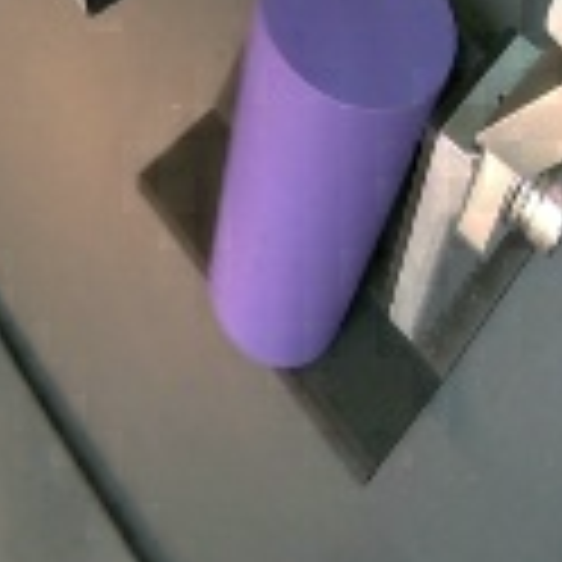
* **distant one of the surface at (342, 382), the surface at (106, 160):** The surface at (106, 160).
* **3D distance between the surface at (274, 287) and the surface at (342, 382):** 49 mm.
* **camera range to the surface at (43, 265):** 346 mm.
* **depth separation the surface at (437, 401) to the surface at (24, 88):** 78 mm.
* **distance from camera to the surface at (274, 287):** 212 mm.
